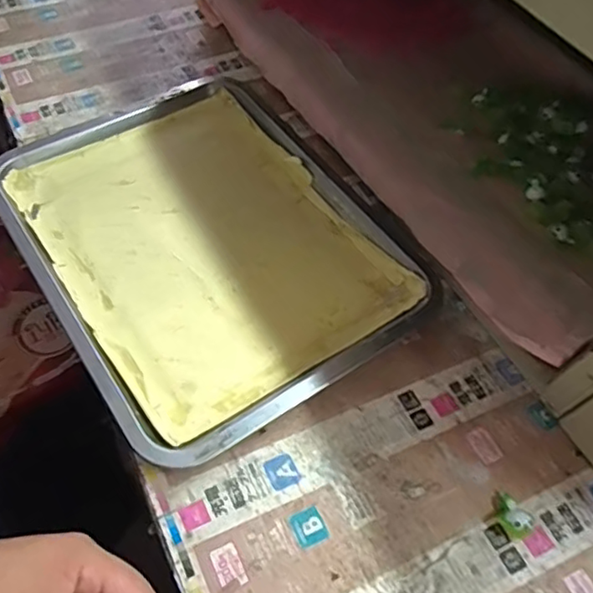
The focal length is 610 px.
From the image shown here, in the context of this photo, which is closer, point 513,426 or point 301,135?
point 513,426

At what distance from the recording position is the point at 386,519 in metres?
0.398

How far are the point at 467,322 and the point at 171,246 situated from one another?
0.773 ft

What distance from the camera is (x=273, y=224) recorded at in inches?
20.05

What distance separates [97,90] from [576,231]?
0.450 m

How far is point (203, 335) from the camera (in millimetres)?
438

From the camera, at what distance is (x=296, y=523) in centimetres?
38.5

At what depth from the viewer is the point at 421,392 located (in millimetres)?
448

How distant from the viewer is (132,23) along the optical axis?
646mm

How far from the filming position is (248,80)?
0.612 metres

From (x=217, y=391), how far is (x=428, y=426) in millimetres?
145

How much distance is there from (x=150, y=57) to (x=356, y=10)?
0.235 metres

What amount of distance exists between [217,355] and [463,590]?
206 mm

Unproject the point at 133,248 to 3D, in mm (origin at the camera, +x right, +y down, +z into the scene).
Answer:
(-132, -39, 470)

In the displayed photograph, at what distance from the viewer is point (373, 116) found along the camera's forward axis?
0.580 meters

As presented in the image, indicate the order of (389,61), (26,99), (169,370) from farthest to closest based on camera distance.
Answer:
(389,61)
(26,99)
(169,370)

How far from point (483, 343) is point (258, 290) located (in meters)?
0.171

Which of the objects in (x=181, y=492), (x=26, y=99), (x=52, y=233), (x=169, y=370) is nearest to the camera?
(x=181, y=492)

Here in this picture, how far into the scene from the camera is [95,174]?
51.2 cm

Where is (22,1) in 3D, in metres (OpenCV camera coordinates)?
(-0.320, -0.347, 0.651)

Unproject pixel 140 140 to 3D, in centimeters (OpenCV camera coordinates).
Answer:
(-14.4, -14.5, 53.4)

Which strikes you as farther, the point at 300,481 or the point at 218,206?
the point at 218,206

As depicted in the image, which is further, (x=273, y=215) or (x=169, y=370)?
(x=273, y=215)
